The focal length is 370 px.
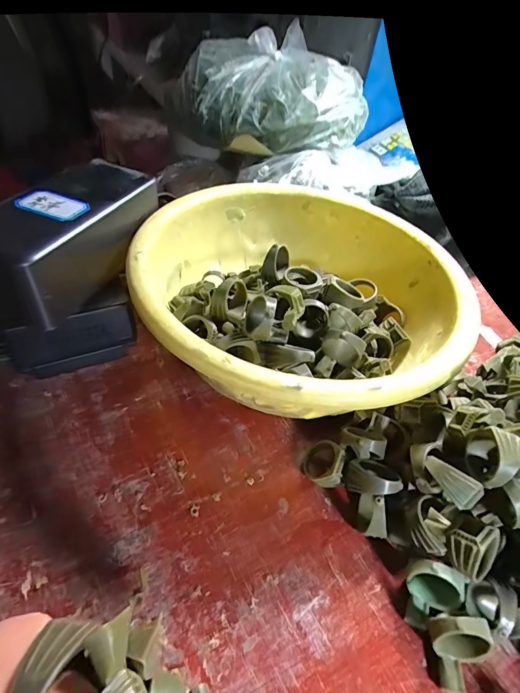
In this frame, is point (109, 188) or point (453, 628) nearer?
point (453, 628)

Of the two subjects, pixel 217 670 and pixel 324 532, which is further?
pixel 324 532

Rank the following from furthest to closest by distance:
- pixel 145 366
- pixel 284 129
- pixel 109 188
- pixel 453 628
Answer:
pixel 284 129
pixel 145 366
pixel 109 188
pixel 453 628

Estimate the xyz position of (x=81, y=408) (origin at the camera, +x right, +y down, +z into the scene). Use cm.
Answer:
(-11.5, 4.0, 23.8)

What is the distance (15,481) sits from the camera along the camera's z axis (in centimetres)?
20.2

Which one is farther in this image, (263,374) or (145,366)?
(145,366)

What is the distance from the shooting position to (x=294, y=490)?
0.22 meters

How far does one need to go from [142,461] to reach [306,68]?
1.223 ft

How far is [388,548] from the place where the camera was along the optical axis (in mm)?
201

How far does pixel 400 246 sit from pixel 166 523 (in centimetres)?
26.6

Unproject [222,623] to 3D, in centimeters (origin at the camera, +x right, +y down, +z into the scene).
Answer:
(-1.7, 12.8, 17.0)

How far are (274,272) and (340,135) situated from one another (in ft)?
0.67

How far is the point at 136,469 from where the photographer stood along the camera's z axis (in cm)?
21.4

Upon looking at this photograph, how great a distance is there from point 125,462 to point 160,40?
104.3 centimetres

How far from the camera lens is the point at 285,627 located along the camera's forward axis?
0.564 ft

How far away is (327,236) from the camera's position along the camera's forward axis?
346 mm

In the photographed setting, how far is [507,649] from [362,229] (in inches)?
11.66

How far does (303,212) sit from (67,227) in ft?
0.67

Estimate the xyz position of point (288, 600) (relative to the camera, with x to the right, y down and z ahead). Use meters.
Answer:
(0.014, 0.124, 0.179)

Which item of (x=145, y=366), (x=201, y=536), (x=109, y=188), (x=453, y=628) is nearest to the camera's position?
(x=453, y=628)

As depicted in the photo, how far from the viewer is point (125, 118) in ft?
2.46

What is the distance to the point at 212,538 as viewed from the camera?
0.20m

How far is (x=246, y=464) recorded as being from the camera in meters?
0.23
